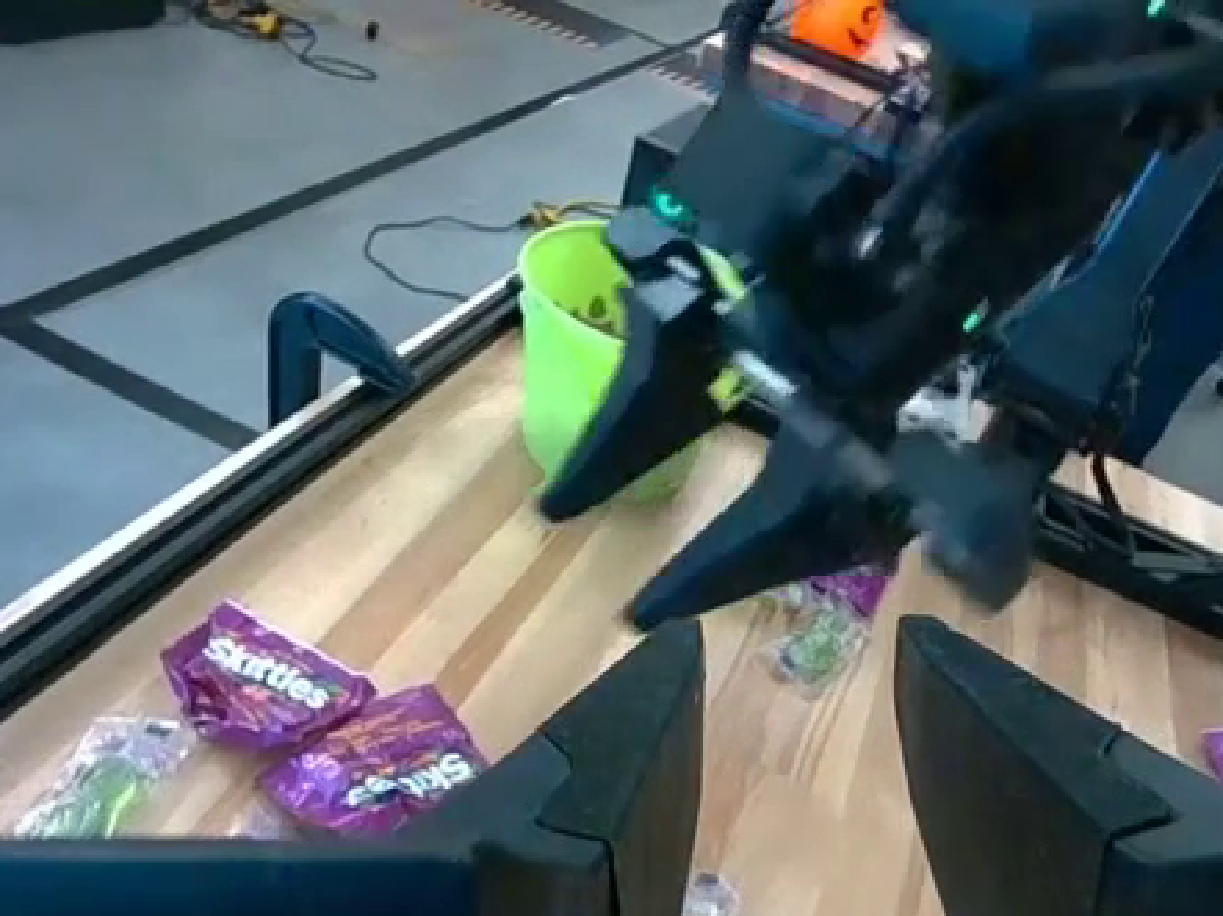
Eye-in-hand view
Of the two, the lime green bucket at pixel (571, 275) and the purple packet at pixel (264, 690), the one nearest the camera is the purple packet.
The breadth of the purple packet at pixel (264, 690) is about 7.3 centimeters.
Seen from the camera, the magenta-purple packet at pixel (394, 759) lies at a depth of 36.3 centimeters.
